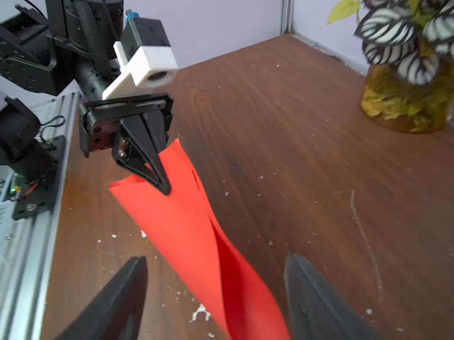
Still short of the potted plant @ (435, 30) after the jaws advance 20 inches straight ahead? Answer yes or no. no
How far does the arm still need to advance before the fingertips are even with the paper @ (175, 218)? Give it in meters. 0.099 meters
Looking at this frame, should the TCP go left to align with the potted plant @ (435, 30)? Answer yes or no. no
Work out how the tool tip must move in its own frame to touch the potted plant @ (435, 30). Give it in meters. 0.244 meters to the right; 0.084 meters up; 0.205 meters forward
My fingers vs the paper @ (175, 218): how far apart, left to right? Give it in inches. 1.3 inches to the left
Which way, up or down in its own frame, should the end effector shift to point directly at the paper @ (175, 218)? down
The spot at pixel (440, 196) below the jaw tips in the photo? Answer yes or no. no
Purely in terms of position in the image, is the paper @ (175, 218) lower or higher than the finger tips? higher
